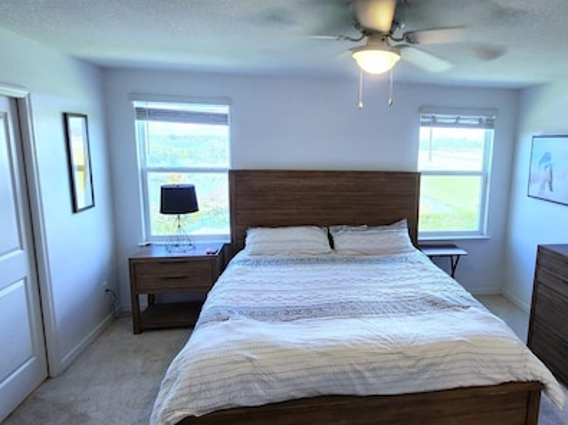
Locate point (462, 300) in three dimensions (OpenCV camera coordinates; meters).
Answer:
(1.13, 0.56, 2.23)

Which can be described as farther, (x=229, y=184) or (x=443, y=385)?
(x=229, y=184)

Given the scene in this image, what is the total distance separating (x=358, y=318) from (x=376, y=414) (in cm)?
50

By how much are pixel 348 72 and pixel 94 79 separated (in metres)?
2.16

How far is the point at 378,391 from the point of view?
69.2 inches

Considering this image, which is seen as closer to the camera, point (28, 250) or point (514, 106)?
point (28, 250)

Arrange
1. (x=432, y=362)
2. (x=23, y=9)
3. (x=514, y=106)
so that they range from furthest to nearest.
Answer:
(x=514, y=106) → (x=23, y=9) → (x=432, y=362)

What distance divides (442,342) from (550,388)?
61 centimetres

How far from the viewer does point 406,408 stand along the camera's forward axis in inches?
69.9

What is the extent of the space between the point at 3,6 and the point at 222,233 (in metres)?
2.33

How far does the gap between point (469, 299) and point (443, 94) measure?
2289 millimetres

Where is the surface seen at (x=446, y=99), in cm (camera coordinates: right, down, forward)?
(167, -116, 365)

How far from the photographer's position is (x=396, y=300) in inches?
90.4

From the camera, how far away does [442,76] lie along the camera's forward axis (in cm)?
314

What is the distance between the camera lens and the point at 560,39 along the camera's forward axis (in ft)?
6.28

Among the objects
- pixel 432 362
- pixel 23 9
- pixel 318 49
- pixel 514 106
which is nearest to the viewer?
pixel 432 362

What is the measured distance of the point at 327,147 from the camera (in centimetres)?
372

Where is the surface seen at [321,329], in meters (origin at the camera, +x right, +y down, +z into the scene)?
(0.21, 0.62, 1.99)

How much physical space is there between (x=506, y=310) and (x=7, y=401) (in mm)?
4055

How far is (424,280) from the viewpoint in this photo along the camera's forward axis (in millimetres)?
2594

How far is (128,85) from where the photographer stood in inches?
143

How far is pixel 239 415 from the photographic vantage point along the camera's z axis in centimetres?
178

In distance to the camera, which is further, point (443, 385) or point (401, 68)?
point (401, 68)
